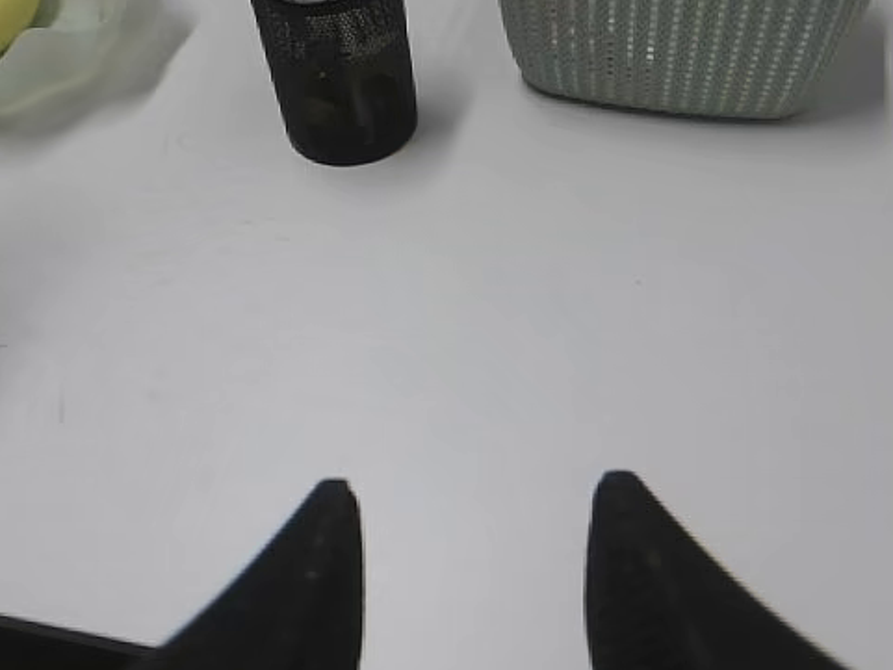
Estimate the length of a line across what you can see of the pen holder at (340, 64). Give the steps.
True size ≈ 7.3 cm
Edges: (269, 66), (409, 49)
Size in pixels = √((409 − 269)² + (66 − 49)²) = 141 px
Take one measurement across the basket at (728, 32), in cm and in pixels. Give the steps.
True size ≈ 17.4 cm
Edges: (507, 33), (845, 33)
Size in pixels = 845 − 507 = 338 px
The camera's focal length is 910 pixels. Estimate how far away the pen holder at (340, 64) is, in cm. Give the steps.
Depth = focal length × true size / size in pixels = 910 × 7.3 / 141 = 47.1 cm
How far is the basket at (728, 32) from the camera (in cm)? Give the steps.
Depth = focal length × true size / size in pixels = 910 × 17.4 / 338 = 46.8 cm
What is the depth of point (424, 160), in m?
0.50
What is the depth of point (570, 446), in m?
0.38
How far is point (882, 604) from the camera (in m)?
0.33
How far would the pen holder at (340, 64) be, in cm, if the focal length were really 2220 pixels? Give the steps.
Depth = focal length × true size / size in pixels = 2220 × 7.3 / 141 = 114.9 cm
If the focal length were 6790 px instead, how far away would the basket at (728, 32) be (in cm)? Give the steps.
Depth = focal length × true size / size in pixels = 6790 × 17.4 / 338 = 349.5 cm
